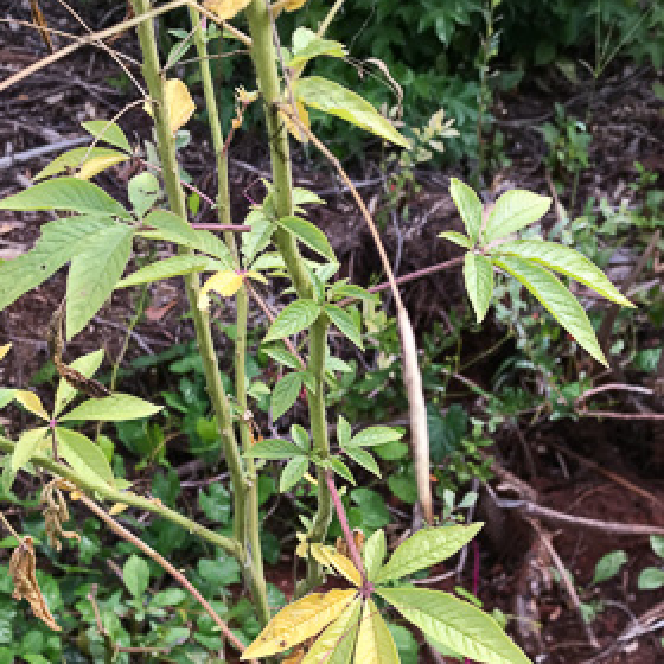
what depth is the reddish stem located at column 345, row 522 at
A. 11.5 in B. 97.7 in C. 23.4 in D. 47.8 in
C
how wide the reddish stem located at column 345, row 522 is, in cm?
0.3 cm.
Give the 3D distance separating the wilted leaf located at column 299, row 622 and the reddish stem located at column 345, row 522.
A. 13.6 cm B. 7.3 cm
B
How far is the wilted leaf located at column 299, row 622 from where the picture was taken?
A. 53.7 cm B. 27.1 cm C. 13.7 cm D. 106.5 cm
A
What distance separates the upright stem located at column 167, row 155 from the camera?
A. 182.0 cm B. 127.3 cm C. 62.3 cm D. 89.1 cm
C
